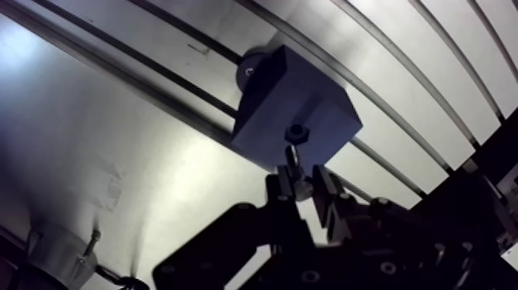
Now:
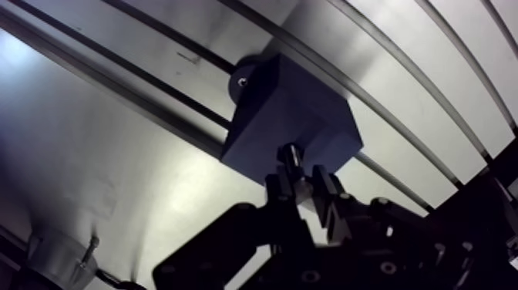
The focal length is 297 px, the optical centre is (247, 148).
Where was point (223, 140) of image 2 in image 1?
[230, 129]
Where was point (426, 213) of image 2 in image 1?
[419, 199]
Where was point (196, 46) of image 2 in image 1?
[206, 38]
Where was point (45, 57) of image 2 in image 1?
[56, 48]
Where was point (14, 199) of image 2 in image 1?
[13, 195]
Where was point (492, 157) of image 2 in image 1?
[480, 144]
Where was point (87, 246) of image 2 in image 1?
[88, 240]
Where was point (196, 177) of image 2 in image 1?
[201, 164]
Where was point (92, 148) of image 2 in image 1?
[99, 138]
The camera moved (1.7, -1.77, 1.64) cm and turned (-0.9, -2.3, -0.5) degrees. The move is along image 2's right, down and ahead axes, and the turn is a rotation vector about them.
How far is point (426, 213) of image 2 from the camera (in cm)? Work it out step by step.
In image 1: (419, 199)
Lens distortion: too large to triangulate
Depth by eye ≈ 32.1 cm
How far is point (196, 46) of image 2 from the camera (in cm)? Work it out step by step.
In image 1: (206, 38)
Lens distortion: too large to triangulate
Depth by eye ≈ 24.4 cm
